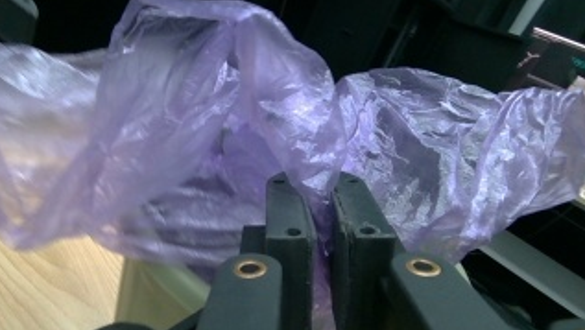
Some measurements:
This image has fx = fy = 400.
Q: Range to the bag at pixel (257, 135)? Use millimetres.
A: approx. 114 millimeters
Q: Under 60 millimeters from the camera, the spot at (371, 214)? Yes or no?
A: no
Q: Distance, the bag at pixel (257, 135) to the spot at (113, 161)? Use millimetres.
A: approx. 44 millimeters
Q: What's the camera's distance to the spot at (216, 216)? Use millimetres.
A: approx. 115 millimeters
